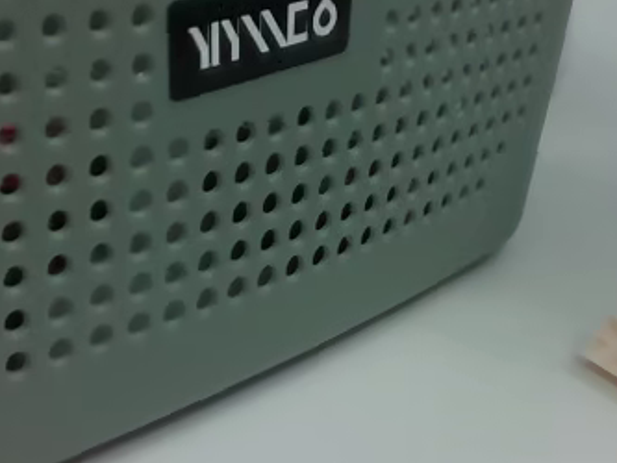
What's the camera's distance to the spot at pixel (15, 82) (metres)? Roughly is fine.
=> 0.22 m
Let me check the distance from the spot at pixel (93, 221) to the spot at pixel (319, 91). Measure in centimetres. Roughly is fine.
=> 7 cm
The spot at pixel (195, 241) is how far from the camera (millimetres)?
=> 265 mm
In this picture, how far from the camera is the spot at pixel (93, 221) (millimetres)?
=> 241 mm
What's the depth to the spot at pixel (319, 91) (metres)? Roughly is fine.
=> 0.28 m
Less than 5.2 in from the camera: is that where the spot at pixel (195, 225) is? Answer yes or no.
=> no
